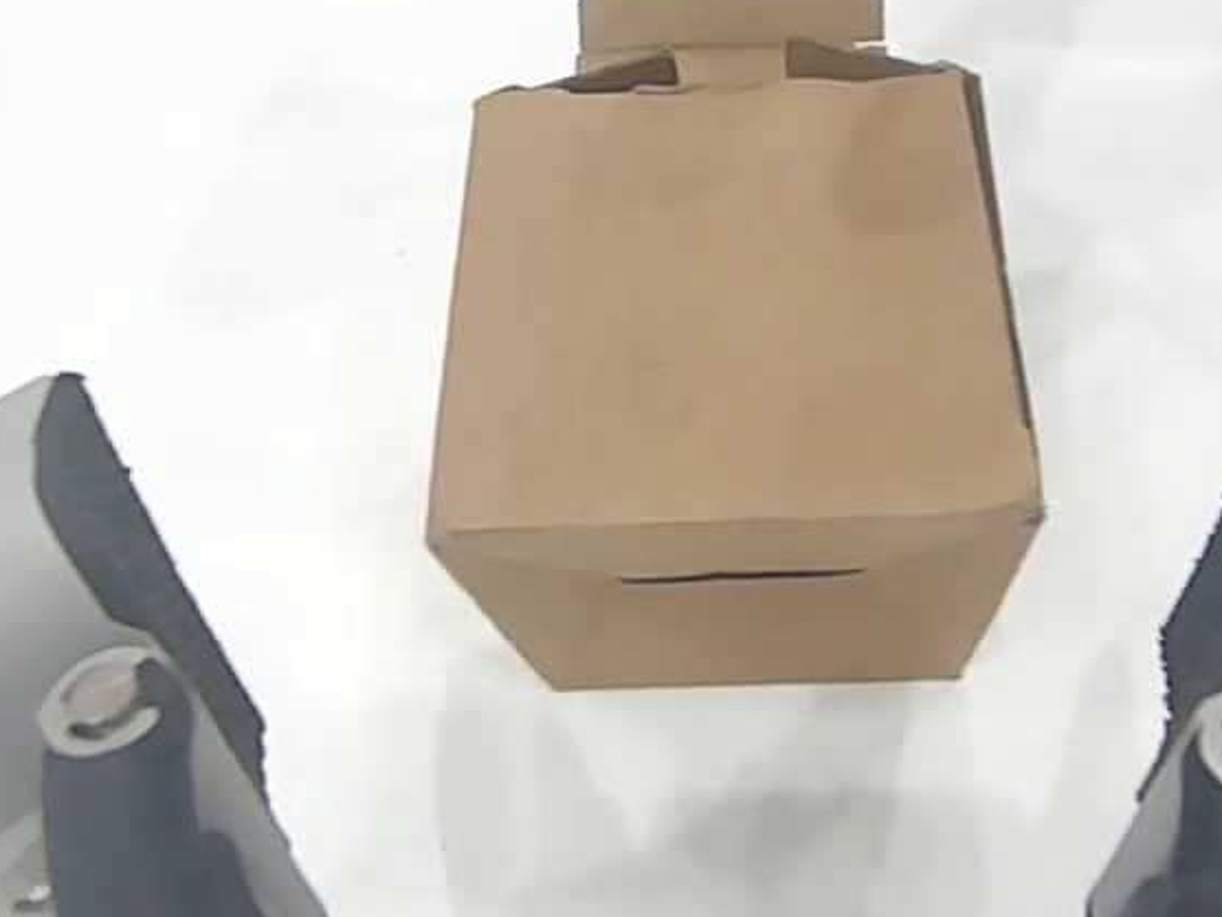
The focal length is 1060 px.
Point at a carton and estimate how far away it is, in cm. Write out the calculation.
Pixel: (732, 328)
Edge pixels: (446, 331), (1013, 318)
Apparent size = √((1013 − 446)² + (331 − 318)²) = 567 px
True size ≈ 7.7 cm
Depth = focal length × true size / apparent size = 1060 × 7.7 / 567 = 14.4 cm
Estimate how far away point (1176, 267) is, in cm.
24.3
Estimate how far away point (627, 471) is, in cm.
13.4
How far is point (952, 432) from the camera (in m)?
0.134
